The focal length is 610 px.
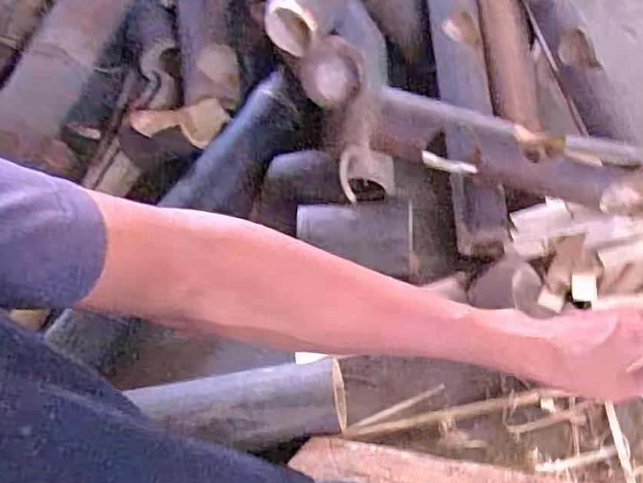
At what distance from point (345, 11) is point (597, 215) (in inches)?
17.83

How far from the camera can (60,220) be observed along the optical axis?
0.324 m

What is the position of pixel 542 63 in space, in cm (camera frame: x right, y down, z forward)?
(31.4, -25.1, 84.0)

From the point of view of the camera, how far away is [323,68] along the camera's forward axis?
75.5 centimetres

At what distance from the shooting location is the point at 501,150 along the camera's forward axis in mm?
678

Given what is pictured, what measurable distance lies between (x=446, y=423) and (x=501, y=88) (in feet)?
1.685

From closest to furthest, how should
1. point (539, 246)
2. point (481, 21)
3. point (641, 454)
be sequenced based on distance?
point (641, 454)
point (539, 246)
point (481, 21)

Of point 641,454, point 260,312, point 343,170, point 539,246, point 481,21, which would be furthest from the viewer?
point 481,21

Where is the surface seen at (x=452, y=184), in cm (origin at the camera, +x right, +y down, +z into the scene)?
(15.8, -6.8, 71.6)

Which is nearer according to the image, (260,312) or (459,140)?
(260,312)

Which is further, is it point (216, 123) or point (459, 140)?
point (216, 123)

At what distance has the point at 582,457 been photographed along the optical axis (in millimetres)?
563

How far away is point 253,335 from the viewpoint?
0.404 m

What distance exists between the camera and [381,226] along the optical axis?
688 mm

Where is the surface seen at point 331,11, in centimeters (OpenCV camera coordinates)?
(2.4, -30.8, 88.5)

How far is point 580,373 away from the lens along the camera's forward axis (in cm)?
39.6

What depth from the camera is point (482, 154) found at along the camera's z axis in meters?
0.688

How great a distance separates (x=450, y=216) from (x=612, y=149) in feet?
0.674

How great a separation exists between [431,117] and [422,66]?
290mm

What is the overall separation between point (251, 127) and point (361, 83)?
6.91 inches

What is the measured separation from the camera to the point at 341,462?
1.859 ft

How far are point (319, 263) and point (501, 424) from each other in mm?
331
